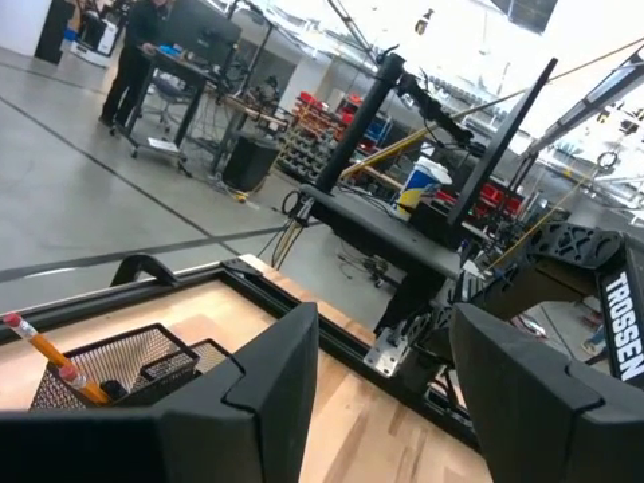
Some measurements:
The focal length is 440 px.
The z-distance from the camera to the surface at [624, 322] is 28.6 cm.
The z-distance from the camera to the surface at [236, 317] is 65.9 cm.
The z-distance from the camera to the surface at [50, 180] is 273.4 cm.
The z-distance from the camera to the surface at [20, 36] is 457.1 cm.
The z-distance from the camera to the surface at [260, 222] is 390.3 cm.
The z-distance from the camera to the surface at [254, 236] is 353.5 cm.
